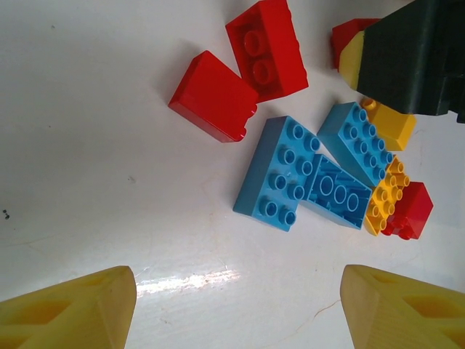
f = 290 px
If a line-scan sensor read this frame column by column starting from the right edge, which would it capture first, the blue brick seen at 272,192 or the light blue lego seen at 347,134? -> the light blue lego
To slide the light blue lego seen at 347,134 horizontally in the image until it touches the blue brick seen at 272,192, which way does the light blue lego seen at 347,134 move, left or right? -> left
